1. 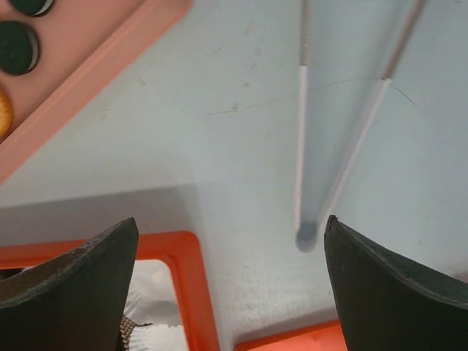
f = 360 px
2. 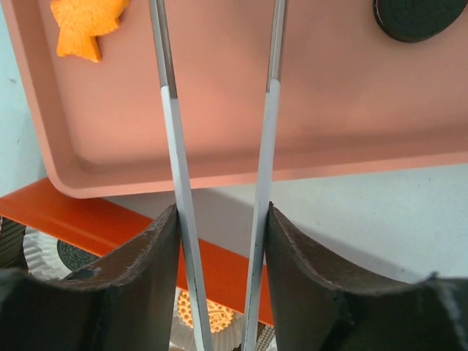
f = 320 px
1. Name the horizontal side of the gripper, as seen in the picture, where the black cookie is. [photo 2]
right
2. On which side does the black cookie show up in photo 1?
left
